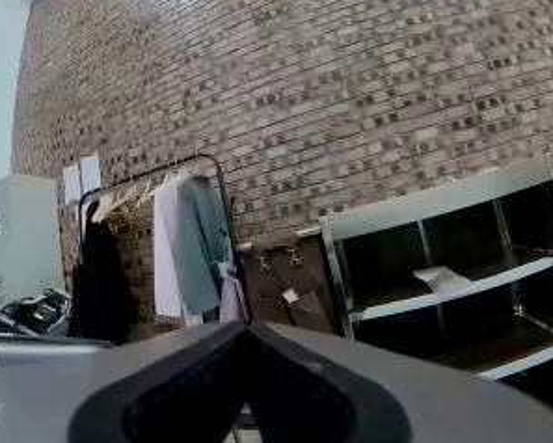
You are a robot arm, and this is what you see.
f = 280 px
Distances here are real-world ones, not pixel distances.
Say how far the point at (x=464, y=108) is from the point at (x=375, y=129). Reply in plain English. approx 0.46 metres
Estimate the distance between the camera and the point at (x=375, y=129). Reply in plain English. It's roughly 1.28 metres from the lens.
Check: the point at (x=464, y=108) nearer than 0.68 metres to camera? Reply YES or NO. NO
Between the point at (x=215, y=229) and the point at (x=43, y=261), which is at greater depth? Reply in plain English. That's the point at (x=43, y=261).
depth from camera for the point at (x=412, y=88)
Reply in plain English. It's roughly 1.23 metres from the lens.
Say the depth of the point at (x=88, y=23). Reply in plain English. Depth: 1.85 metres.
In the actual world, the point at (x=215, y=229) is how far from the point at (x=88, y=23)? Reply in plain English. About 2.40 metres apart.
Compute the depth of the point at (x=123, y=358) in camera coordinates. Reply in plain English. Looks like 0.08 metres.
